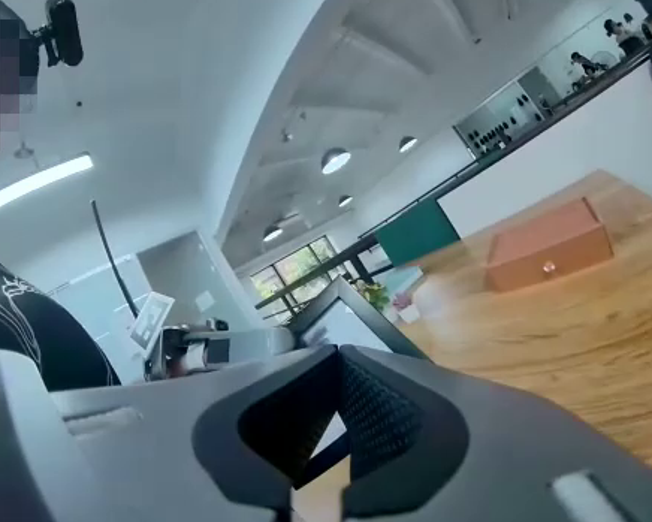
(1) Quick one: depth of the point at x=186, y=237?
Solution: roughly 3.091 meters
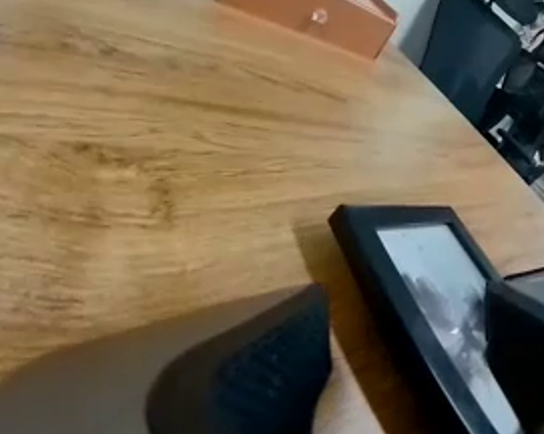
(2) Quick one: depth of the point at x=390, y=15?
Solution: roughly 0.354 meters
